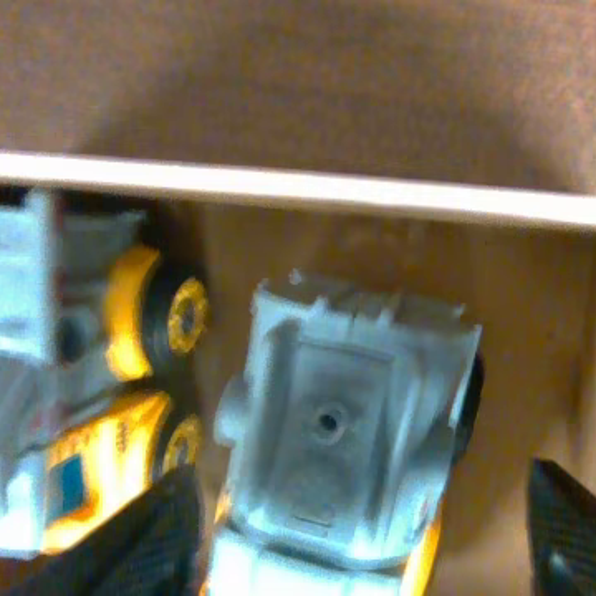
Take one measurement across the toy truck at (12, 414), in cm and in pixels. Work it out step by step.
Actual size ≈ 8.1 cm
Edge pixels: (4, 556), (26, 192)
Size in the image = √((26 − 4)² + (556 − 192)²) = 365 px
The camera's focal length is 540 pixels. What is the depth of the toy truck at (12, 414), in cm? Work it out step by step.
Distance = focal length × actual size / size in the image = 540 × 8.1 / 365 = 12.0 cm
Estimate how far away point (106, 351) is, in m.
0.14
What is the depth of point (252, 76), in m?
0.17
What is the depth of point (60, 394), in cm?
12.2
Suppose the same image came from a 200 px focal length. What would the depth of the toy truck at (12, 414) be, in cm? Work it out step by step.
Distance = focal length × actual size / size in the image = 200 × 8.1 / 365 = 4.4 cm
